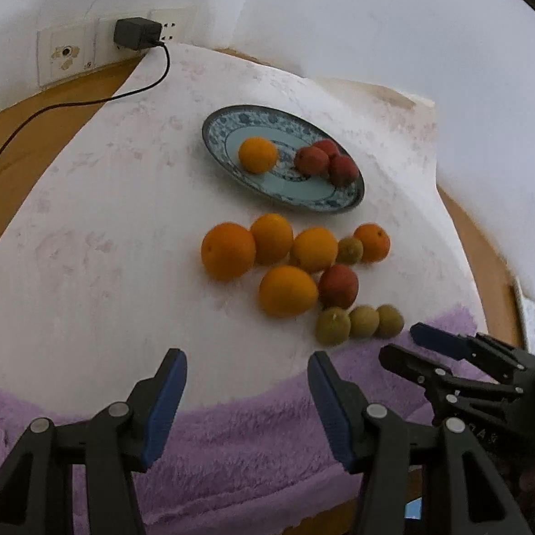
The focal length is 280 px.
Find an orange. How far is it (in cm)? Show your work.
Pixel: (228, 245)
Edge pixels: (202, 262), (253, 239)
Apparent span = √((253 − 202)² + (262 − 239)²) = 56 px
Physical span ≈ 3.4 cm
Depth = focal length × physical span ÷ apparent span = 280 × 3.4 ÷ 56 = 17.0 cm
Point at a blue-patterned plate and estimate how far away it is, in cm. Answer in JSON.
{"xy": [228, 126], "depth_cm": 26.3}
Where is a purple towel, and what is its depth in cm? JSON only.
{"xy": [243, 469], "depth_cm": 11.7}
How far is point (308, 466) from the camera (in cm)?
12.7
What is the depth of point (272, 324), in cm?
18.0
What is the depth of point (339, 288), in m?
0.181
